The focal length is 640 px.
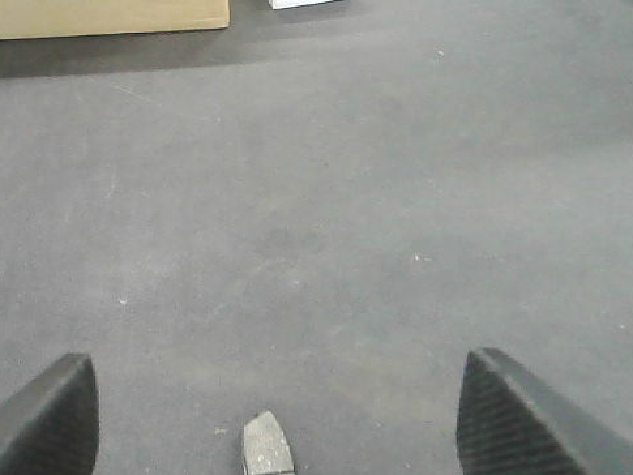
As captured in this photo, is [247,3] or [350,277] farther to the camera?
[247,3]

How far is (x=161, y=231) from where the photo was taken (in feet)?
2.078

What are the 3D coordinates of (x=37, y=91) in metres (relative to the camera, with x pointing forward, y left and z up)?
(0.831, 0.367, 0.191)

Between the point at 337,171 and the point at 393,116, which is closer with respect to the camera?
the point at 337,171

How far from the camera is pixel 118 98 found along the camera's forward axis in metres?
0.821

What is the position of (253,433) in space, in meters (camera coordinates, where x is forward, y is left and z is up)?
(0.458, 0.045, -0.140)

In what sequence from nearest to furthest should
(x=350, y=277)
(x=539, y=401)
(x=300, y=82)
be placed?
(x=539, y=401), (x=350, y=277), (x=300, y=82)

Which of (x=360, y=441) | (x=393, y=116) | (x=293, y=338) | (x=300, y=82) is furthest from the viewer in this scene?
(x=300, y=82)

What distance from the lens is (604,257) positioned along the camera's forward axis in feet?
1.995

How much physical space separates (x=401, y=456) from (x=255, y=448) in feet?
0.339

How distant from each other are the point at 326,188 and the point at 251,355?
0.228 metres

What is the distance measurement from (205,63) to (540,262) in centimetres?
53.1

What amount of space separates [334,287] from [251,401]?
13.5 cm

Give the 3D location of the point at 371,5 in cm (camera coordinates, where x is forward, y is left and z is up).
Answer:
(102.3, -8.6, 36.6)

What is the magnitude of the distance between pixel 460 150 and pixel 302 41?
0.329 m

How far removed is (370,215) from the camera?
2.134 feet

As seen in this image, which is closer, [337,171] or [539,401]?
[539,401]

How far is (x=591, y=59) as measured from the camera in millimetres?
891

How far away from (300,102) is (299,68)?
0.087 meters

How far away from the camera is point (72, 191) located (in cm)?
67.9

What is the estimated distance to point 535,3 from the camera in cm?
102.2

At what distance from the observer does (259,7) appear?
1.021 metres

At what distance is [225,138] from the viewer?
2.471ft
